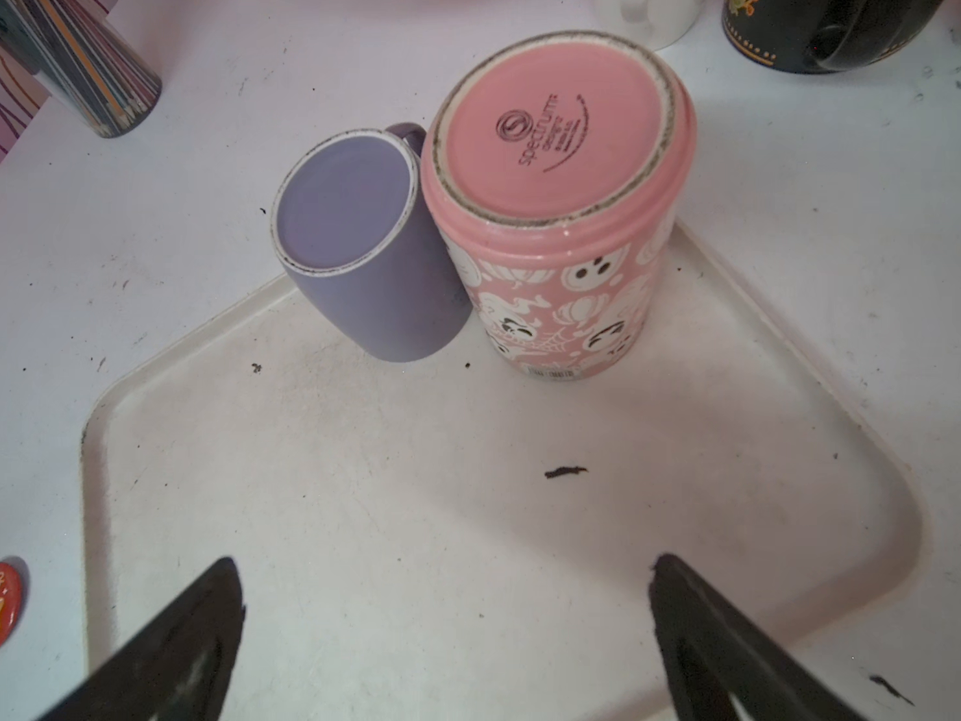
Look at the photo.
**Question:** Is the mug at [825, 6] lost if only the right half of the frame is kept?
(1) yes
(2) no
**Answer:** 2

**Question:** Splitting the photo into two halves along a vertical line through the gripper, is the mug found in the right or left part?
(1) right
(2) left
**Answer:** 1

